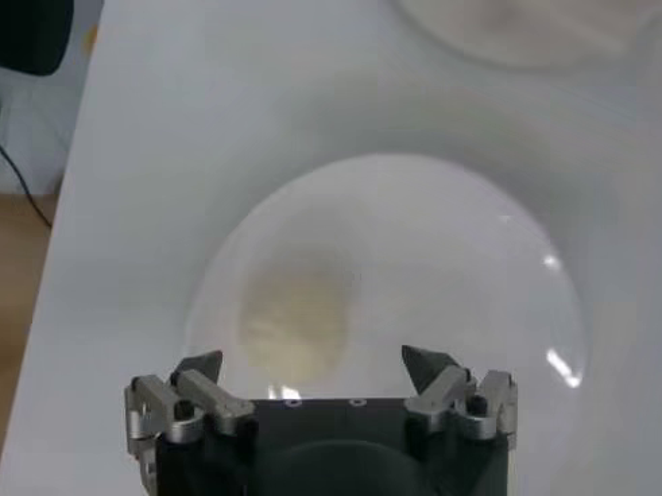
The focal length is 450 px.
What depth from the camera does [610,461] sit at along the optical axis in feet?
1.327

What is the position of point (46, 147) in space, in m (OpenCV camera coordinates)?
(-0.521, -0.184, 0.771)

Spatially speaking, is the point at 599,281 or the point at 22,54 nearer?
the point at 599,281

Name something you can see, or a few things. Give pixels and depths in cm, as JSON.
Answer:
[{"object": "baozi", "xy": [294, 317], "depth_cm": 33.0}]

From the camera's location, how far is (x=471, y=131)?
0.372 meters

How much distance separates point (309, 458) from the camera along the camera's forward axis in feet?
0.441

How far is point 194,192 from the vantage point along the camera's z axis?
1.057 ft

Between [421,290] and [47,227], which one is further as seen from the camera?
[47,227]

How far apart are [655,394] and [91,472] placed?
0.476 meters

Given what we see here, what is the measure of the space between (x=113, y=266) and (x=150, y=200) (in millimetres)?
55

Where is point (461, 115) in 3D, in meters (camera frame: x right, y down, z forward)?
(0.105, -0.107, 0.370)

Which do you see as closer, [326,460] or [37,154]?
[326,460]

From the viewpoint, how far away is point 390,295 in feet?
1.153

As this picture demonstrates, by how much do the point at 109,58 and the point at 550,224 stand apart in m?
0.371

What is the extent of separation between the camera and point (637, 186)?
407mm

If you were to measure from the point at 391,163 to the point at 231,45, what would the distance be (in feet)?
0.488

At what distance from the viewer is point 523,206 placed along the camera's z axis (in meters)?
0.383

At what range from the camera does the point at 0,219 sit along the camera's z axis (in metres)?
0.952
